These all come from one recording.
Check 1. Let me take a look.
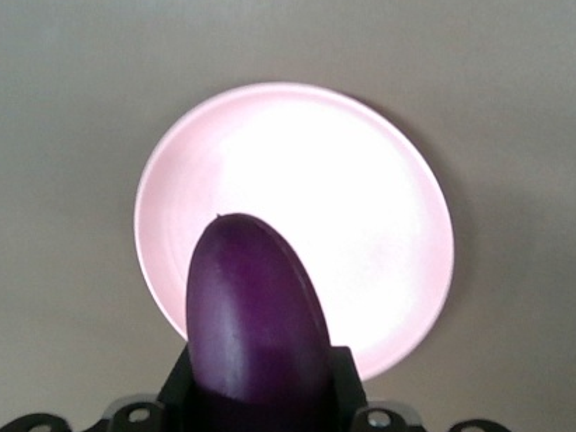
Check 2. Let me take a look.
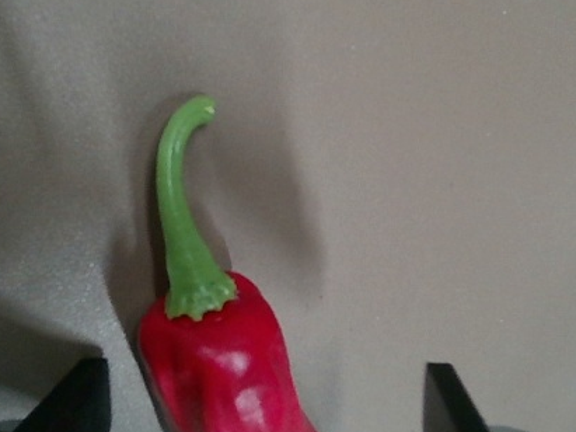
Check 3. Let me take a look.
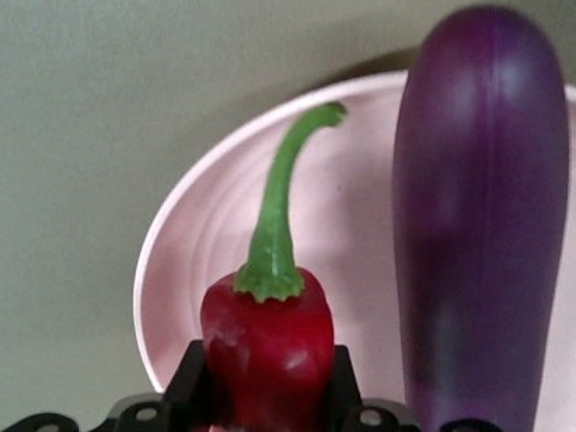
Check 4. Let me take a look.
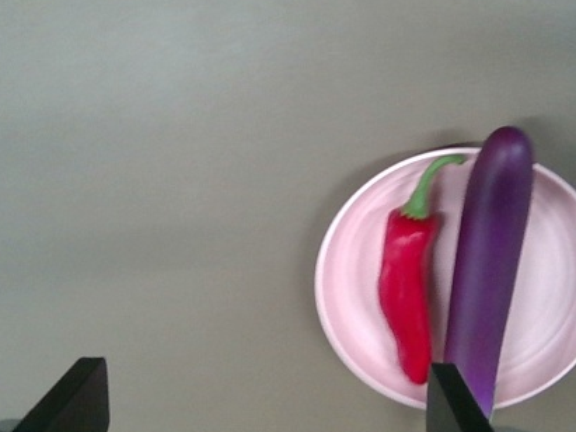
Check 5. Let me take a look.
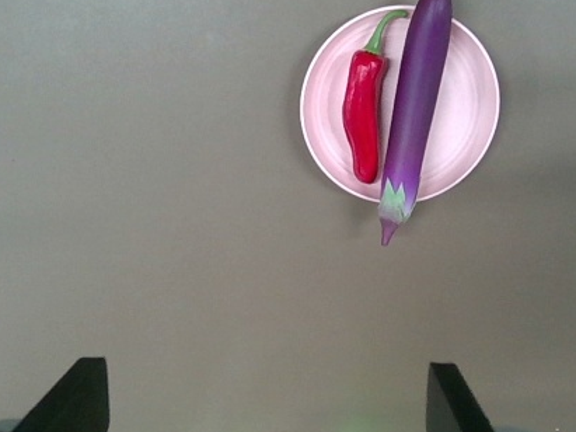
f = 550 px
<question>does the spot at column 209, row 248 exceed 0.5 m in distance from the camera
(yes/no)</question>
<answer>yes</answer>
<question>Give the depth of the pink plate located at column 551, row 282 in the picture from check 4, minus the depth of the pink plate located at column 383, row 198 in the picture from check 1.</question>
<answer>0.054 m</answer>
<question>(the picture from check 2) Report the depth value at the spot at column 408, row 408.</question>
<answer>0.215 m</answer>
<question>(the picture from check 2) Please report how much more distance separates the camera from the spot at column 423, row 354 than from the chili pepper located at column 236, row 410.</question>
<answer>0.078 m</answer>
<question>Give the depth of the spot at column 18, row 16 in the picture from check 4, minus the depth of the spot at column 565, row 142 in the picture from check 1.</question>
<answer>0.092 m</answer>
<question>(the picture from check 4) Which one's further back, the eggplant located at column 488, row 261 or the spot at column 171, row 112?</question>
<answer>the spot at column 171, row 112</answer>
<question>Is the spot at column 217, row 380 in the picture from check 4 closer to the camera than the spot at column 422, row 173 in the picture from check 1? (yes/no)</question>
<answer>no</answer>
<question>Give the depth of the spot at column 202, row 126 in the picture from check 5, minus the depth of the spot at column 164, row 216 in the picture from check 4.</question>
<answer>0.160 m</answer>
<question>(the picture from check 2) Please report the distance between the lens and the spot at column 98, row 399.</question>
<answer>0.144 m</answer>
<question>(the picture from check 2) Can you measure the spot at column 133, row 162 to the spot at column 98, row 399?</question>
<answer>0.063 m</answer>
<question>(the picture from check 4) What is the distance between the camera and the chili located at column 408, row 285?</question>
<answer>0.366 m</answer>
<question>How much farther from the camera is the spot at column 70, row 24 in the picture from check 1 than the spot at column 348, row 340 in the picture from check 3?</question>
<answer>0.145 m</answer>
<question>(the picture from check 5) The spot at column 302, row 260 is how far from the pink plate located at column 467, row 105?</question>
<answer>0.247 m</answer>
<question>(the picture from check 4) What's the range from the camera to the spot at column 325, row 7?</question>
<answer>0.356 m</answer>
